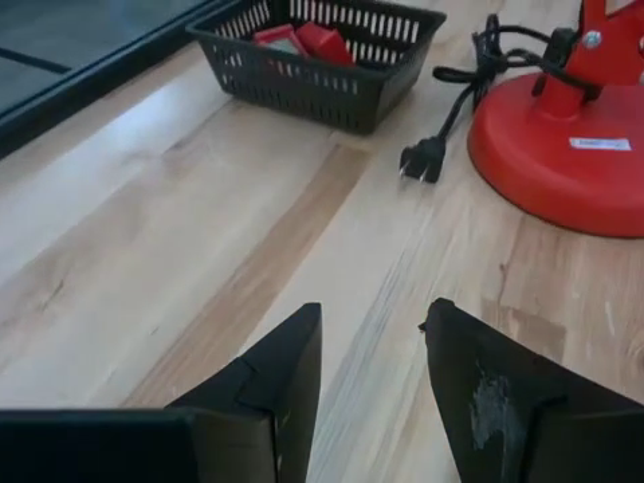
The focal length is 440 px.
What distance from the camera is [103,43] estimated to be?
2497mm

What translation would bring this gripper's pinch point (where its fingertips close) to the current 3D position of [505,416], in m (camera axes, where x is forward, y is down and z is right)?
(-0.044, 0.007, 0.014)

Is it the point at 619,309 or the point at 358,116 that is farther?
the point at 358,116

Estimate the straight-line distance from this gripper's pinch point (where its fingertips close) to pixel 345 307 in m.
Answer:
0.106

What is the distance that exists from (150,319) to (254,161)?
0.126 meters

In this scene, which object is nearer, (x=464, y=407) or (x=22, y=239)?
(x=464, y=407)

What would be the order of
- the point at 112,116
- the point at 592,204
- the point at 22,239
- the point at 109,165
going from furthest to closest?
the point at 112,116
the point at 109,165
the point at 22,239
the point at 592,204

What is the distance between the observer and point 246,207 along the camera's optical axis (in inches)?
10.38

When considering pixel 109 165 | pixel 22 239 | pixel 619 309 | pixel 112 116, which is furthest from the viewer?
pixel 112 116

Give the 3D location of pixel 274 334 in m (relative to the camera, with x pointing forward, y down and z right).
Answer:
(0.085, 0.018, -0.009)

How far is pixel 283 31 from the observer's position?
1.112 feet

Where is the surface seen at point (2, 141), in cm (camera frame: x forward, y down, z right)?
(30.3, -6.8, -21.9)

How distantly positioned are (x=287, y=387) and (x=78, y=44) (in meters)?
3.028

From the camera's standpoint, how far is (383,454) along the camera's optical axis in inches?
6.66

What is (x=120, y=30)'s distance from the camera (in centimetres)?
262.0

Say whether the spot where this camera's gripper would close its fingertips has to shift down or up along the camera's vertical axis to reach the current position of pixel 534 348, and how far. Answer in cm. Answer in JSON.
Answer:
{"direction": "down", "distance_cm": 2.9}

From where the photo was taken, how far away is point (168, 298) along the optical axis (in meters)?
0.223

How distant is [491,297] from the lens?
0.702 ft

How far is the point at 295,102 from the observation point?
31.3 centimetres

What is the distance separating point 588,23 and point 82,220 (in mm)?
308

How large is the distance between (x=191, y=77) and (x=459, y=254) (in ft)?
0.900

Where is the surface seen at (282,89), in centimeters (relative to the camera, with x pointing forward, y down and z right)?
(30.8, -10.7, -2.8)

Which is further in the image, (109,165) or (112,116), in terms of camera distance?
(112,116)

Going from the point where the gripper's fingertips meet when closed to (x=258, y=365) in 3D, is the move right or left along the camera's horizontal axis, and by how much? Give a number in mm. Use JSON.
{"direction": "left", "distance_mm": 25}

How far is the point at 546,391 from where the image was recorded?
6.1 cm

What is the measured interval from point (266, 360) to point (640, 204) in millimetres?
239

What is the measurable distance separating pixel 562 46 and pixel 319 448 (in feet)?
0.897
